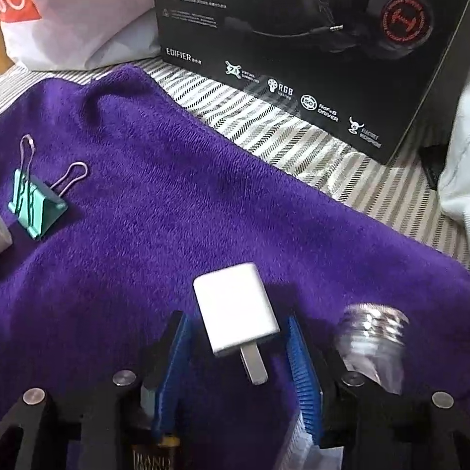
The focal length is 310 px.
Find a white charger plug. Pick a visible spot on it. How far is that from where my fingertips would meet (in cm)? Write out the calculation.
Where the fingertips would meet: pixel (241, 326), depth ~ 12.9 cm
White charger plug: pixel (235, 315), depth ~ 10.6 cm
Forward = object depth - fingertip depth = 10.6 - 12.9 = -2.3 cm
Right of the fingertips ~ -0.2 cm
Down from the fingertips ~ -1.1 cm
Distance = sqrt(forward**2 + right**2 + down**2) = sqrt((-2.3)**2 + (-0.2)**2 + (-1.1)**2) = 2.6 cm
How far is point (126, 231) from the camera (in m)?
0.15
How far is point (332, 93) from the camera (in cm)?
16.7
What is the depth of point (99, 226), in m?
0.15
